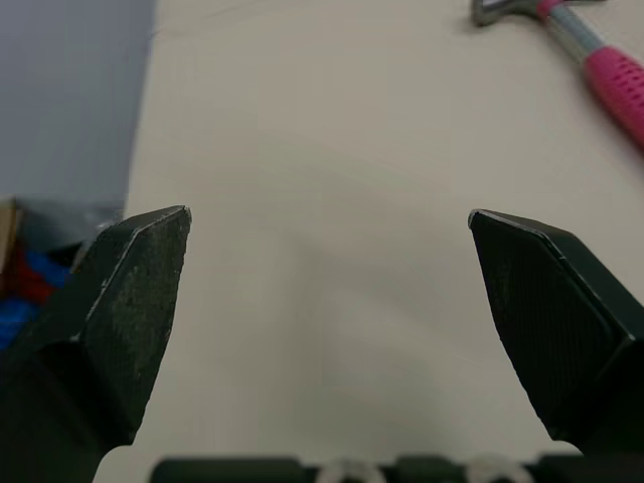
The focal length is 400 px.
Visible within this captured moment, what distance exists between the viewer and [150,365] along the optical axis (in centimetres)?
7.2

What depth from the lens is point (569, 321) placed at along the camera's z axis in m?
0.063

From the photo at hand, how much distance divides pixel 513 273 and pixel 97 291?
0.076 meters

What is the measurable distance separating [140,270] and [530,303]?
0.235 feet

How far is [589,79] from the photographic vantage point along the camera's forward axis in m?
0.211

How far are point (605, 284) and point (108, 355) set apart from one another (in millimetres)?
78

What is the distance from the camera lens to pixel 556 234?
0.071m

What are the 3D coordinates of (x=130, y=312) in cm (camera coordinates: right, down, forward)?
(-3.2, 1.2, 6.5)

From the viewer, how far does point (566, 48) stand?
0.739ft

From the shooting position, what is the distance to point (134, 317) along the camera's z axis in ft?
0.218

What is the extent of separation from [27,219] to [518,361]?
102.4cm

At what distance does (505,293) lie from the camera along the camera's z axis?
0.083m

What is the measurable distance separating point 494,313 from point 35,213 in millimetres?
997

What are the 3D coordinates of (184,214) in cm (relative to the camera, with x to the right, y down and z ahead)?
(-3.5, -0.7, 10.0)

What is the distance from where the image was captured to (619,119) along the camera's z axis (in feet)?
0.628

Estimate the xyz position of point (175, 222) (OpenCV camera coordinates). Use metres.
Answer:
(-0.034, -0.004, 0.093)

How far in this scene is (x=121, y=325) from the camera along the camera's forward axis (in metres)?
0.062
